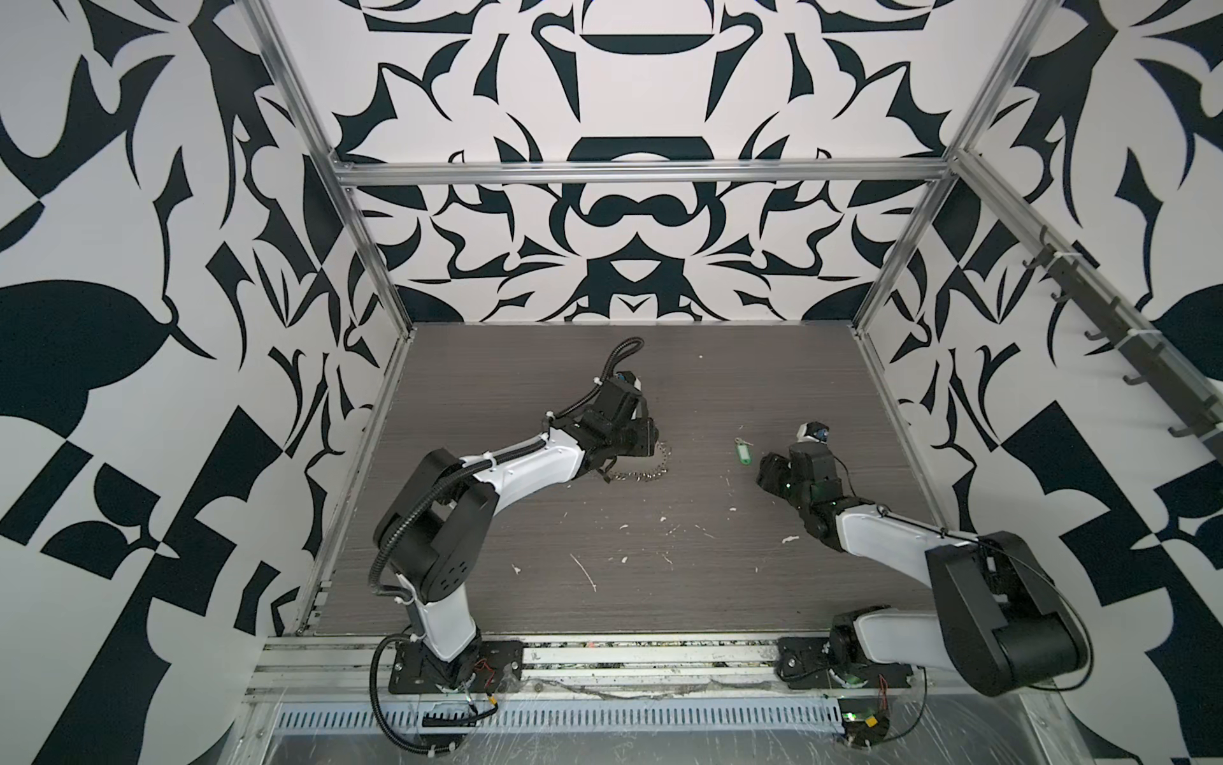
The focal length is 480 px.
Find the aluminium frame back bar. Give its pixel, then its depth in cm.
(340, 173), 94.9 cm
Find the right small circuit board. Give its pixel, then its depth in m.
(865, 721), 0.715 m
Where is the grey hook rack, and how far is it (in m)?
(1076, 287), 0.661 m
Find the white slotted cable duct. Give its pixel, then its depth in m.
(720, 716), 0.718 m
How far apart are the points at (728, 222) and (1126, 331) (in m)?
0.68
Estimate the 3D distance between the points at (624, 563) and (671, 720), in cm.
23.7
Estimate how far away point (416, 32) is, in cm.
78.7
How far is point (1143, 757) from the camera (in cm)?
62.4
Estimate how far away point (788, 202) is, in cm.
104.0
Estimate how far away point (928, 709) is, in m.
0.71
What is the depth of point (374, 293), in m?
1.16
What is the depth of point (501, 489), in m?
0.52
